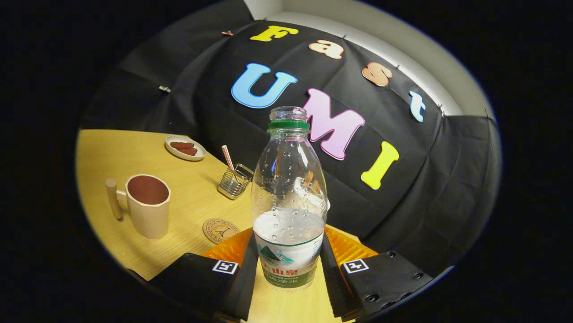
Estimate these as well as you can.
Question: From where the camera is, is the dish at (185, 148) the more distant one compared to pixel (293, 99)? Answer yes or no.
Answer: no

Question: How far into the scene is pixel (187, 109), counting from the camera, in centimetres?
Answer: 71.5

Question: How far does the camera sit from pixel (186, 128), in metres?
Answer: 0.741

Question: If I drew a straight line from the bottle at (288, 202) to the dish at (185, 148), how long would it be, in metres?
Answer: 0.657

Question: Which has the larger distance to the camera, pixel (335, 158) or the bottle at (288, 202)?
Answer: pixel (335, 158)

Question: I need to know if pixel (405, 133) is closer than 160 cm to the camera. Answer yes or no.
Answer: yes

